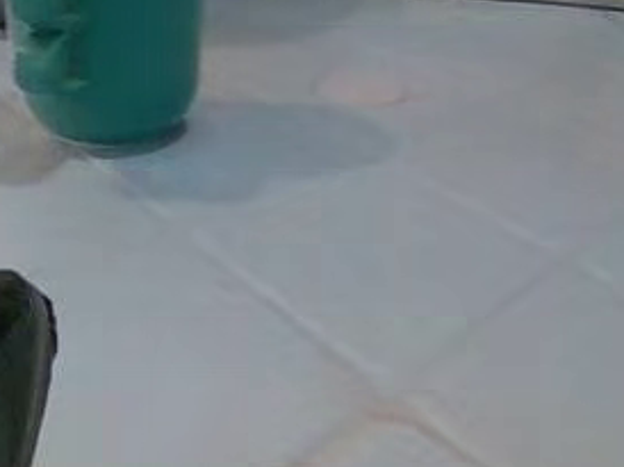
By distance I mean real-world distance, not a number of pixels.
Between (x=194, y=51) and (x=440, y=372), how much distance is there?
192 mm

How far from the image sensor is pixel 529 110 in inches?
18.00

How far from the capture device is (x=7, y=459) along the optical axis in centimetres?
8.5

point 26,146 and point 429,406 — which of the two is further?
point 26,146

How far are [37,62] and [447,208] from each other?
163 mm

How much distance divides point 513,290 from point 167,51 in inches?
6.47

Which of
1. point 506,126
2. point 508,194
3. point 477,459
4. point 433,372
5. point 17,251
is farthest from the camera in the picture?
point 506,126

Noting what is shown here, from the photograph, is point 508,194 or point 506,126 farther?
point 506,126

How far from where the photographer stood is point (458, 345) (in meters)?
0.27

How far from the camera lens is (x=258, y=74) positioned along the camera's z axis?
1.561ft

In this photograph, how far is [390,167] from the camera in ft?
1.25

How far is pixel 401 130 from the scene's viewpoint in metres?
0.42

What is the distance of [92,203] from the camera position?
1.087ft

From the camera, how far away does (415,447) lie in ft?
0.75

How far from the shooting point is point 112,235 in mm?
312

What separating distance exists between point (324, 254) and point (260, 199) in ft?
0.15

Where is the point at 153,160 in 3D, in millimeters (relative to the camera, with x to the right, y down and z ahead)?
(-64, -29, 370)

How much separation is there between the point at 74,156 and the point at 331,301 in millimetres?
141

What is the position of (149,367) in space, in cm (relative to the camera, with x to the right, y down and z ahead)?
(-4.5, 3.7, 24.9)

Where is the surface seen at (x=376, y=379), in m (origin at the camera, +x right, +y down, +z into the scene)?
(0.017, 0.040, 0.253)

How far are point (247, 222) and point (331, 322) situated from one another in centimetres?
6.7

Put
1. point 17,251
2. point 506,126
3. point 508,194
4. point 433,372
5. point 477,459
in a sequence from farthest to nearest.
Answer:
1. point 506,126
2. point 508,194
3. point 17,251
4. point 433,372
5. point 477,459

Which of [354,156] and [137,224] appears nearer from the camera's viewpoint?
[137,224]
